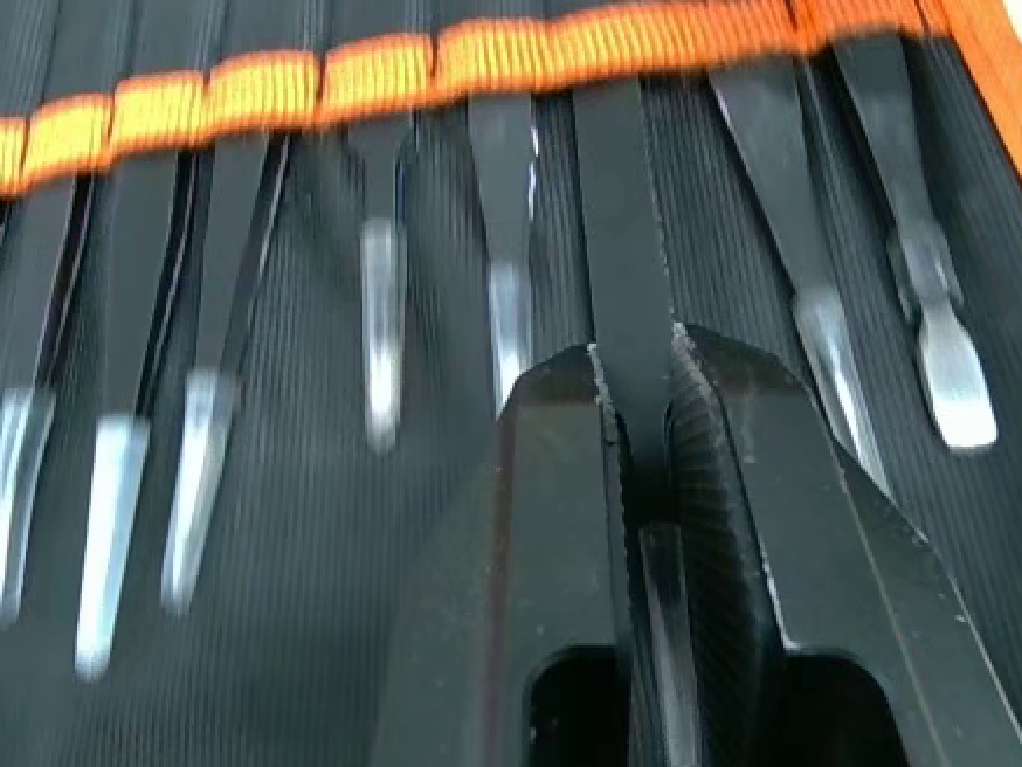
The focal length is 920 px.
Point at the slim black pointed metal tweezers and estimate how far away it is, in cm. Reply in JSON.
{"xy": [249, 164], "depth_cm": 12.3}
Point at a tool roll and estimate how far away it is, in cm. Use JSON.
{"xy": [281, 118], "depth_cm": 12.5}
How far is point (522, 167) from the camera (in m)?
0.120
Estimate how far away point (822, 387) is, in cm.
10.7
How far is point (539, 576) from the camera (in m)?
0.061
